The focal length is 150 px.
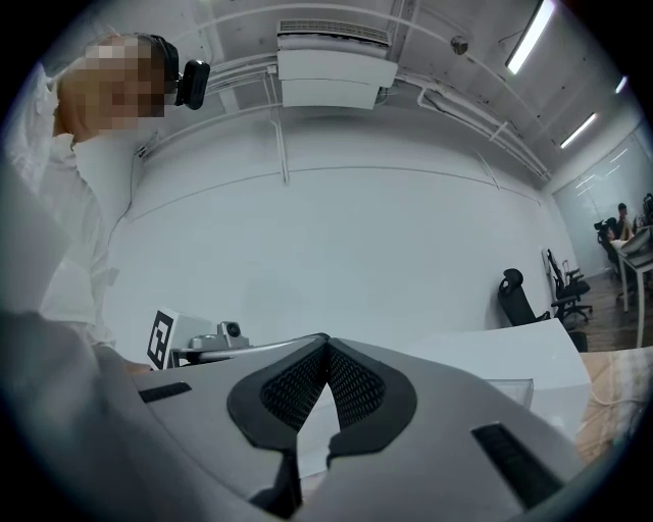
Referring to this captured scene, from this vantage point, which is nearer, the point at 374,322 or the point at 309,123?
the point at 374,322

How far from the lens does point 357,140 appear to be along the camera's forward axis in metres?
1.177

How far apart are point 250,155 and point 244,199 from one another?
1.519 ft

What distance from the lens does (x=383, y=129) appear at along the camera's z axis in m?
1.282

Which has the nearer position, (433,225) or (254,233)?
(254,233)

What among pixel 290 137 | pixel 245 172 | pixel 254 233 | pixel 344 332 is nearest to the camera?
pixel 344 332

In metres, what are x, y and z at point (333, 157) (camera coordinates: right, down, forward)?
(0.046, -0.821, 1.075)

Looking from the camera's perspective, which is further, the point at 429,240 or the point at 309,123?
the point at 309,123

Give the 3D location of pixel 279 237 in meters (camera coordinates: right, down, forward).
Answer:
(-0.276, -0.145, 0.858)

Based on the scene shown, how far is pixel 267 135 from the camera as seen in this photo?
43.37 inches

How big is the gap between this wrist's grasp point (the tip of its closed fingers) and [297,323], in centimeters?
70.3

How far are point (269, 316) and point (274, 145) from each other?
4.275 feet

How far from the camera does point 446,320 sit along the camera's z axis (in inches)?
31.87

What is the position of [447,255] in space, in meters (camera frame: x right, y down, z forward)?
(0.845, -0.048, 0.928)

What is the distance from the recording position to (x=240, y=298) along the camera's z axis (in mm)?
754

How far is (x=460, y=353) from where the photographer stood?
1.041 feet

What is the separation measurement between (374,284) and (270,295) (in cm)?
56.2

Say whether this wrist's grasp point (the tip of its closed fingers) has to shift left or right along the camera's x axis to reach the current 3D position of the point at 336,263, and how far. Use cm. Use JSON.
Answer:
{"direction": "right", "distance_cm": 5.6}

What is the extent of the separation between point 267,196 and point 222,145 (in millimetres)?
853

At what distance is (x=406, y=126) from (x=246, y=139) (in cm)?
177.4

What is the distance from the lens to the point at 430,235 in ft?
3.126

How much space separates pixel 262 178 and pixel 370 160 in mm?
855

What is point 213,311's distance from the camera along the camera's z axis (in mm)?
723

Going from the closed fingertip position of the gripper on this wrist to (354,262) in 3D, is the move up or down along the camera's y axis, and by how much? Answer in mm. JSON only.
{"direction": "up", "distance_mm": 51}

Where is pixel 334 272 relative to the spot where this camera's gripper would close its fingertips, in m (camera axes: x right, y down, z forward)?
(0.044, 0.004, 0.719)

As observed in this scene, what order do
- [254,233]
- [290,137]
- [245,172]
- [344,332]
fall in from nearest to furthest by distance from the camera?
[344,332]
[254,233]
[245,172]
[290,137]

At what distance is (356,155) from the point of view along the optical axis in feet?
3.623
